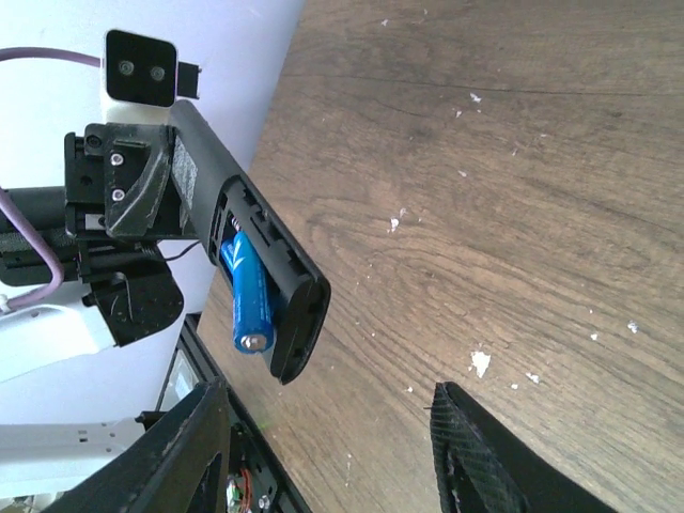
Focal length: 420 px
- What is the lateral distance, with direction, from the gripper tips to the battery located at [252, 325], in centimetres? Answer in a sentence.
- I need to move sideways to line up with the battery located at [252, 325], and the move is 2.4 centimetres to the left.
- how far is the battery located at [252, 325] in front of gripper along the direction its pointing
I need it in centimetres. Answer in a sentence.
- Moving straight along its axis, the tool tip reaches the level of the battery located at [252, 325] after 1.8 centimetres.
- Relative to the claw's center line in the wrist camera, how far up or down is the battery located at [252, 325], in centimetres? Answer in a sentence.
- The TCP, moving up or down in the tool frame to center on the battery located at [252, 325], needs to go 1.0 centimetres up.
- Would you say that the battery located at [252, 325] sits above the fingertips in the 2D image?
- Yes.
